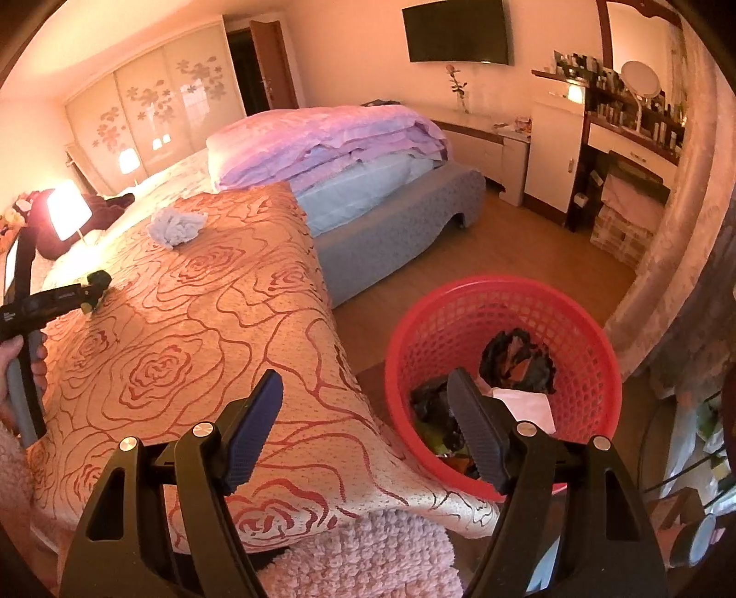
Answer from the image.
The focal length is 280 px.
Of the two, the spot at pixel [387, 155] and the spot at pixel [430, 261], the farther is the spot at pixel [430, 261].
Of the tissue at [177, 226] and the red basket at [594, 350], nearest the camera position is the red basket.
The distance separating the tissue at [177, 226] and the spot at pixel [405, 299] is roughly eighty-two centimetres.
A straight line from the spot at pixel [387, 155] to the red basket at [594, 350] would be ninety-two centimetres long.
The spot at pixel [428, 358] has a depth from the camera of twenty-seven centimetres.
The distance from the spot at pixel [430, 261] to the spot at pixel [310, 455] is one hundred six centimetres.
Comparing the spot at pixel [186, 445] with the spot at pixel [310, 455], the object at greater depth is the spot at pixel [310, 455].
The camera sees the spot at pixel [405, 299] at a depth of one hundred one centimetres.
